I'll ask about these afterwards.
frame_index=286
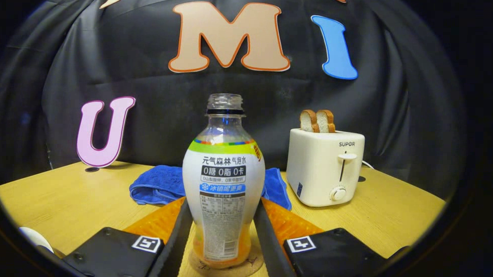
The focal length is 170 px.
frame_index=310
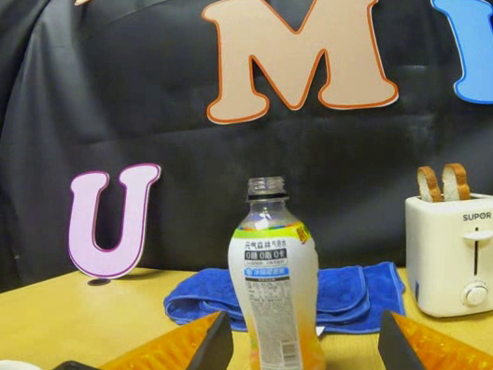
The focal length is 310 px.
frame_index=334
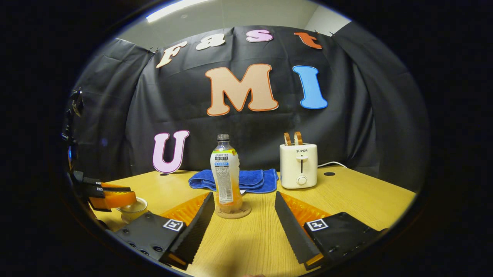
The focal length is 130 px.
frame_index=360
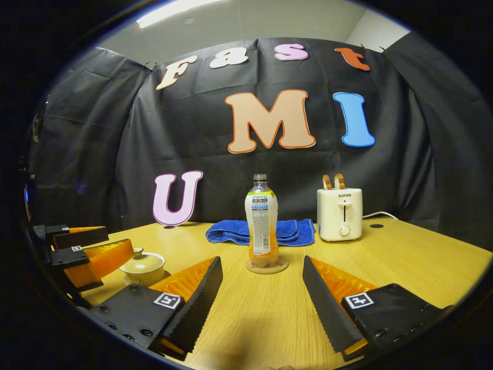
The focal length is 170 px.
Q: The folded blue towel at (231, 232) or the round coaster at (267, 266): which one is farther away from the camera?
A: folded blue towel
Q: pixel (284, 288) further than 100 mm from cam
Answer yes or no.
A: yes
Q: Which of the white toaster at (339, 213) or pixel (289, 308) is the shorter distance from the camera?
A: pixel (289, 308)
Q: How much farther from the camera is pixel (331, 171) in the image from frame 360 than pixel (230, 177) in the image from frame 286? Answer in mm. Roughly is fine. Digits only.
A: 516
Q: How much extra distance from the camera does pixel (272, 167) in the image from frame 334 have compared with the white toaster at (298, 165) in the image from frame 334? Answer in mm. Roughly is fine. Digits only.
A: 261
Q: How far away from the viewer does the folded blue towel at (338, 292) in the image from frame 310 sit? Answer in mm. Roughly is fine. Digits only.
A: 397
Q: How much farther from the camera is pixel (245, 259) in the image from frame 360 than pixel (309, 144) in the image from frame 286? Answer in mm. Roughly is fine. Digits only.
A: 78
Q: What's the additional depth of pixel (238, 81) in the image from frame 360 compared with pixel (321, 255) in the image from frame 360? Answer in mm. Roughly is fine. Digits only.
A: 354
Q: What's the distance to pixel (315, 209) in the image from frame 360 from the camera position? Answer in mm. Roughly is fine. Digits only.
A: 634
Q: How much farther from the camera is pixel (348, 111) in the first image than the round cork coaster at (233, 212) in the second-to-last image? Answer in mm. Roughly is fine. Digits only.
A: 216
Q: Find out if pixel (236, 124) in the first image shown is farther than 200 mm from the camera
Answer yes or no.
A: no
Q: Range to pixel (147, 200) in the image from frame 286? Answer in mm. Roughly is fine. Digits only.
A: 271
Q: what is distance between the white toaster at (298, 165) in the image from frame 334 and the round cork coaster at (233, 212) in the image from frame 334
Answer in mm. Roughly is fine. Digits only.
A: 249
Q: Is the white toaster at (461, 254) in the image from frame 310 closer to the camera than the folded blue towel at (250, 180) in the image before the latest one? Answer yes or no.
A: yes
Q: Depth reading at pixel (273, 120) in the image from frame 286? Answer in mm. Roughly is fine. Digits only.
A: 488
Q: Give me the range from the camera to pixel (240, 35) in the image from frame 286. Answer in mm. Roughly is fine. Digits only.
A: 412
